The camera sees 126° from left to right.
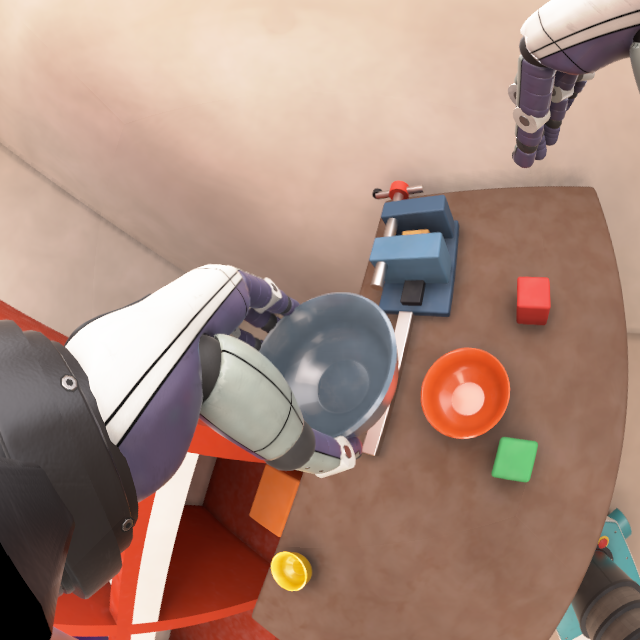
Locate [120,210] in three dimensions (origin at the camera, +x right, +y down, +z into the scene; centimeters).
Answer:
(-102.4, -56.2, 117.0)

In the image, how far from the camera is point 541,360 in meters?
0.33

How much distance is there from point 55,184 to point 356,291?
1.79 metres

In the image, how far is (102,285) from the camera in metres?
1.35

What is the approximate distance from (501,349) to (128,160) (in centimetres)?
122.1

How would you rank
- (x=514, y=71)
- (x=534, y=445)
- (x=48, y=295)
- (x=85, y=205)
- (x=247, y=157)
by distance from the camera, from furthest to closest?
(x=85, y=205) > (x=48, y=295) > (x=247, y=157) > (x=514, y=71) > (x=534, y=445)

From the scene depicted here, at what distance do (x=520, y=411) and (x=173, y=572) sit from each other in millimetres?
1009

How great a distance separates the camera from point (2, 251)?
827 mm

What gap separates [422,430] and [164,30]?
0.91m

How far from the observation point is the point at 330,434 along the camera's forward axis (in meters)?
0.17

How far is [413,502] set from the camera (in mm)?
345

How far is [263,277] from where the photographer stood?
1470 mm

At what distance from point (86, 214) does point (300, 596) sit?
191.2 cm

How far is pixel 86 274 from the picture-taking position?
4.137 feet

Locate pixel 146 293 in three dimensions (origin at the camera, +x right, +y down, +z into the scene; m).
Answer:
(-1.079, -0.165, 1.578)

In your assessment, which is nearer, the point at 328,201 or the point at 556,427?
the point at 556,427

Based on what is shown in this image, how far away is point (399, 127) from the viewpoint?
0.48 meters

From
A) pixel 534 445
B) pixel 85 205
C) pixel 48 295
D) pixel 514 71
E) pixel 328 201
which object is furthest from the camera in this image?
pixel 85 205

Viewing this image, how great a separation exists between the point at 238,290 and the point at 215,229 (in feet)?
3.79

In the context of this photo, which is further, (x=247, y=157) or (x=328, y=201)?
(x=328, y=201)

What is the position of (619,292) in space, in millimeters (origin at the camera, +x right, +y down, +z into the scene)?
(461, -42, 274)

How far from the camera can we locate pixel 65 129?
0.62 m

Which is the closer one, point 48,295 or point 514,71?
point 514,71
